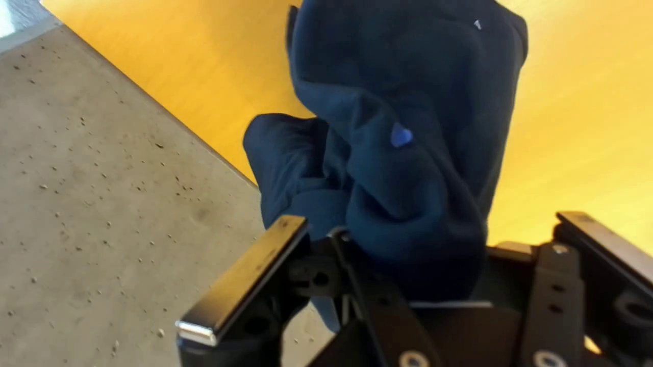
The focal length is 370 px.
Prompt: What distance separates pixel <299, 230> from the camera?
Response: 0.127 meters

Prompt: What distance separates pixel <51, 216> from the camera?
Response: 0.371 meters

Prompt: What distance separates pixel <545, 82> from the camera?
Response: 0.439 meters

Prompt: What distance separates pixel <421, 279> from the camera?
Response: 0.111 meters

